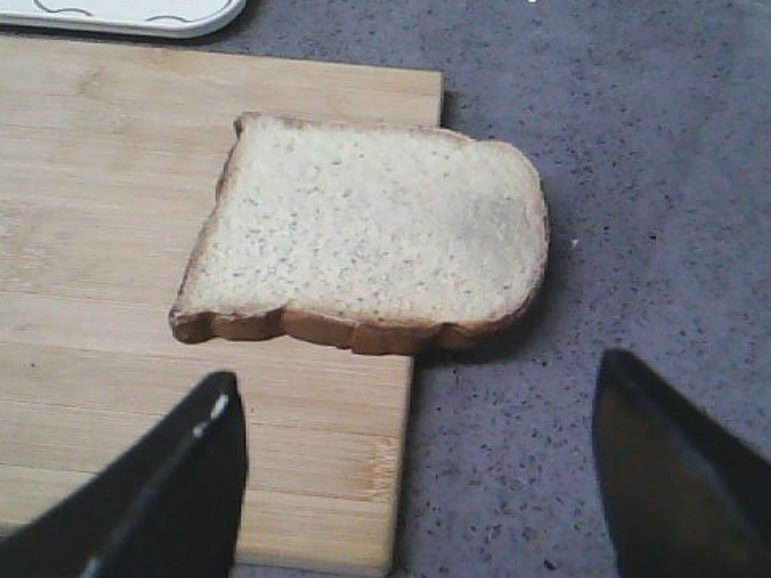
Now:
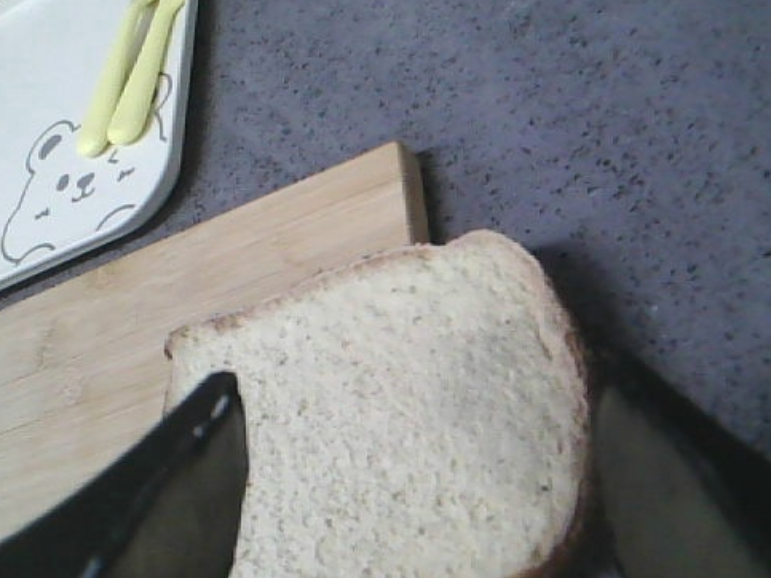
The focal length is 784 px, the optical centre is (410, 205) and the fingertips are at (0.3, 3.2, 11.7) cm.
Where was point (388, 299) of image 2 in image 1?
[428, 156]
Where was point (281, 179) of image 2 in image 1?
[325, 60]
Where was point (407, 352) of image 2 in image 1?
[434, 189]
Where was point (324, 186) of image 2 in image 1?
[377, 76]
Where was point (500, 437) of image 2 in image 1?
[486, 254]
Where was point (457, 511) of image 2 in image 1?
[447, 281]
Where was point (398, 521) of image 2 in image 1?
[405, 274]
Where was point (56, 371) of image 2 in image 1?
[98, 103]
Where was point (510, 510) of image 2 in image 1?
[481, 291]
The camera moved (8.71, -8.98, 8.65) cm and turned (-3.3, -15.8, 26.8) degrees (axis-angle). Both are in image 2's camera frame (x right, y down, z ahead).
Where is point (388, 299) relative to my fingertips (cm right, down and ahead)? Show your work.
In image 1: (428, 156)
Lens distortion: small
Corrected for the turn = (428, 156) rotated by (3.3, 15.8, -26.8) degrees = (607, 54)
Shift in y = 54 - 299 = -245 px
Pixels from centre = 54 - 205 = -151 px
Depth = (focal length * move down - pixels from centre * move ahead) / shift = (784 * (-8.98) - (-151) * 8.65) / (-245) = (-7040.32 - (-1306.15)) / (-245) = -5734.17 / (-245) = 23.4 cm
Right of the camera = (x - centre x) * depth / focal length = (388 - 410) * 23.4 / 784 = -0.7 cm
Down from the camera = (y - centre y) * depth / focal length = (299 - 205) * 23.4 / 784 = 2.8 cm
From the fingertips = (right, down, depth) - fingertips = (-0.7, 2.8, 23.4) - (0.3, 3.2, 11.7) = (-1.0, -0.4, 11.7) cm
Between the fingers? no
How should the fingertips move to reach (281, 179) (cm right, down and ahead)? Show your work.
In image 1: (325, 60)
Lens distortion: small
Corrected for the turn = (325, 60) rotated by (3.3, 15.8, -26.8) degrees = (467, 19)
Shift in x = 467 - 281 = 186 px
Pixels from centre = 467 - 410 = 57 px
Depth = (focal length * move right - pixels from centre * move ahead) / shift = (784 * 8.71 - 57 * 8.65) / 186 = (6828.64 - 493.05) / 186 = 6335.59 / 186 = 34.1 cm
Right of the camera = (x - centre x) * depth / focal length = (281 - 410) * 34.1 / 784 = -5.6 cm
Down from the camera = (y - centre y) * depth / focal length = (179 - 205) * 34.1 / 784 = -1.1 cm
From the fingertips = (right, down, depth) - fingertips = (-5.6, -1.1, 34.1) - (0.3, 3.2, 11.7) = (-5.9, -4.3, 22.4) cm
Between the fingers? no
